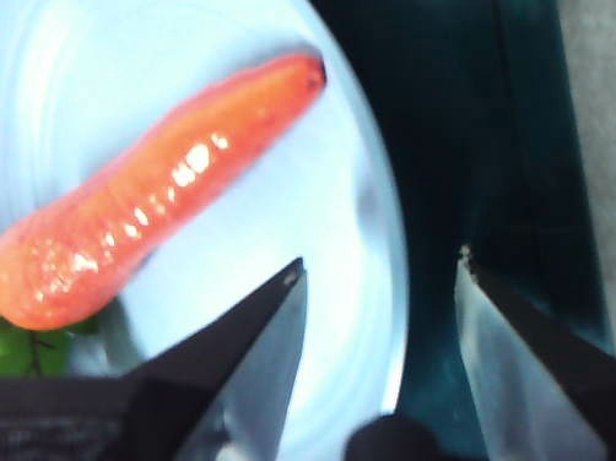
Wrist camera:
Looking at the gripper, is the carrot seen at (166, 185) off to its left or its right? left
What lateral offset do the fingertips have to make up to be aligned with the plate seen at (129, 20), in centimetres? 8 cm left
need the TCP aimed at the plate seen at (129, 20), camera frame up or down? up
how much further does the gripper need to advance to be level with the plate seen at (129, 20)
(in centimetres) about 7 cm
